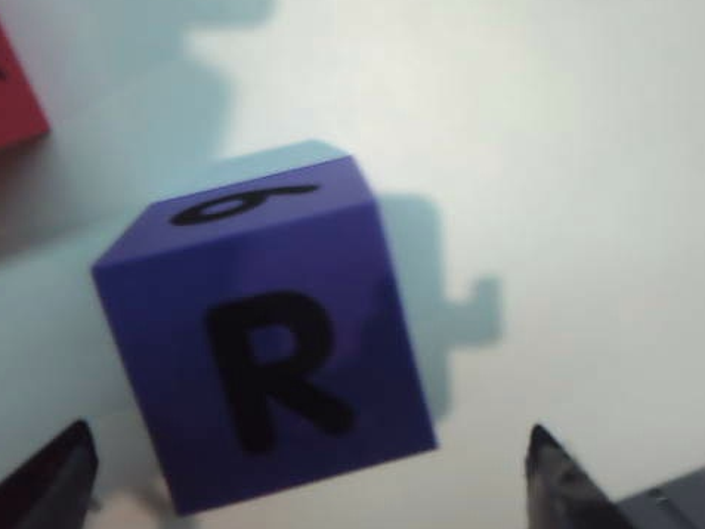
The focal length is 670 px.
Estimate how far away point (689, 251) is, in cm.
18.3
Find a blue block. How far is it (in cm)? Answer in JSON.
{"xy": [253, 311], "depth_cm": 11.8}
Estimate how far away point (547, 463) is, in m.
0.091
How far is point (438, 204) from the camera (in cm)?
17.2
